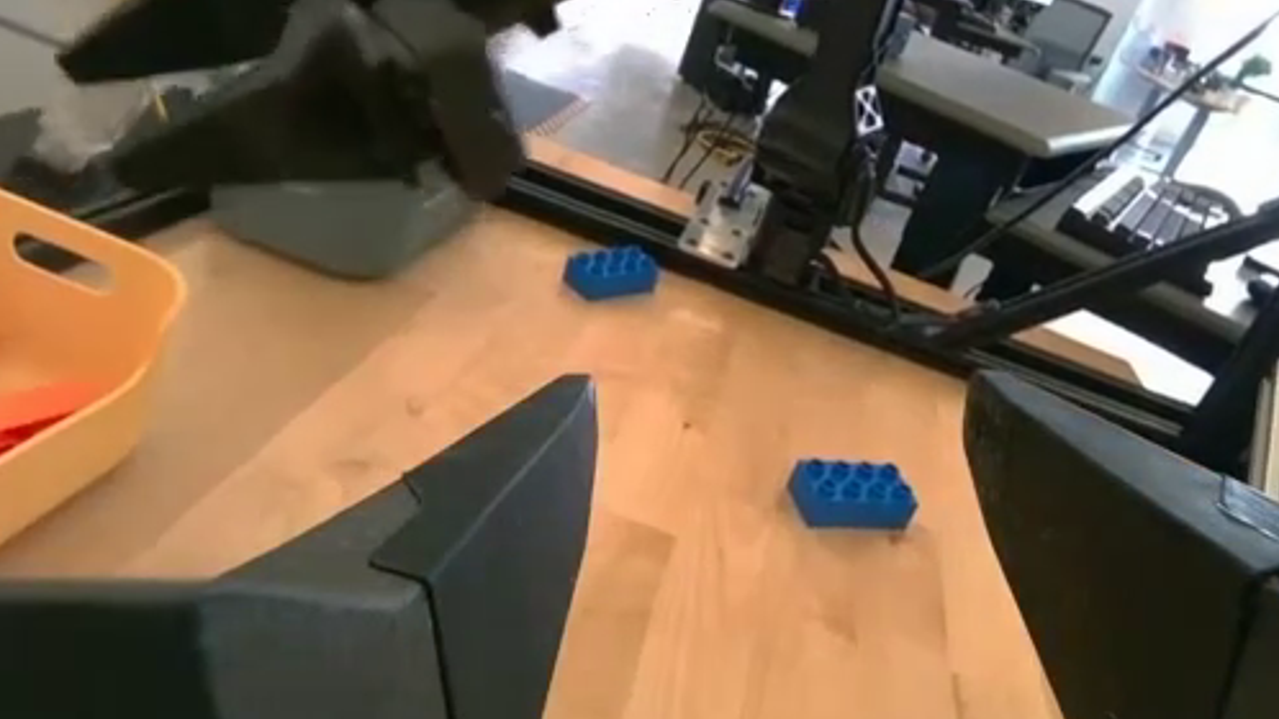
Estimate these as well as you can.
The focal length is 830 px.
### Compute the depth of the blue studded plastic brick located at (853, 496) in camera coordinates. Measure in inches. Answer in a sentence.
The distance from the camera to the blue studded plastic brick located at (853, 496) is 17.4 inches.

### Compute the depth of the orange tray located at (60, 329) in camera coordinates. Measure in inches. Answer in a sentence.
The distance from the camera to the orange tray located at (60, 329) is 13.6 inches.

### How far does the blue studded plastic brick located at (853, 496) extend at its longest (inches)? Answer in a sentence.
In real life, the blue studded plastic brick located at (853, 496) is about 2.7 inches long.

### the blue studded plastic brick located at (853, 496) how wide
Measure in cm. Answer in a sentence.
The breadth of the blue studded plastic brick located at (853, 496) is about 3.4 centimeters.

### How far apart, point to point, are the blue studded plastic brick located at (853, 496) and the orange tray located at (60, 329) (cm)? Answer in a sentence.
The distance separating the blue studded plastic brick located at (853, 496) and the orange tray located at (60, 329) is roughly 37.5 centimeters.

